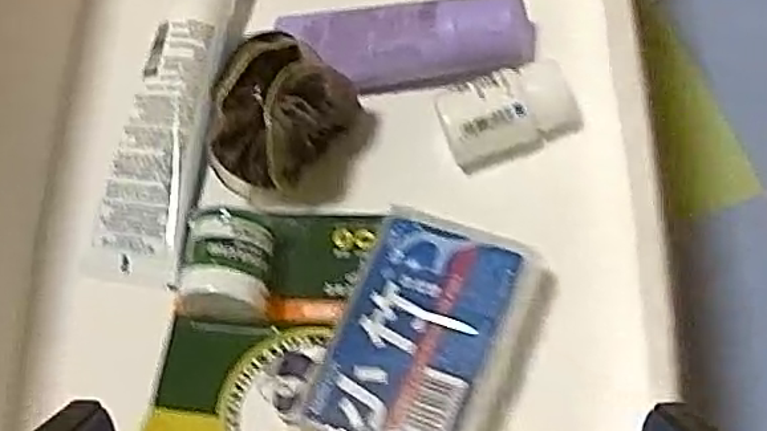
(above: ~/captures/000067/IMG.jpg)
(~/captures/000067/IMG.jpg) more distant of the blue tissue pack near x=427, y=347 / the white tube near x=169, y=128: white tube
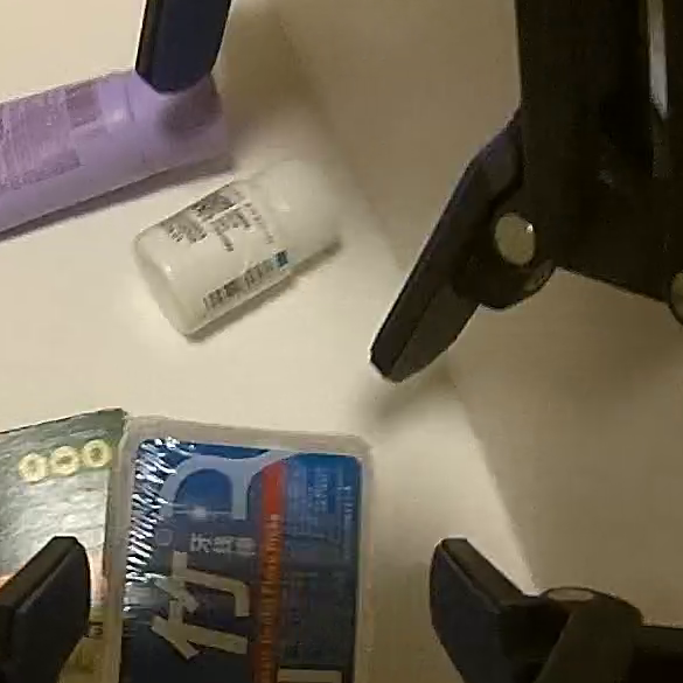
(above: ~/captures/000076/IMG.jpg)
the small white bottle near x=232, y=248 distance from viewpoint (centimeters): 20.6
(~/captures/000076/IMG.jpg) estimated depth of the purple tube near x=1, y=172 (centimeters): 21.4
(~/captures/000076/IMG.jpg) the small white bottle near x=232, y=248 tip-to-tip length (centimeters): 5.3
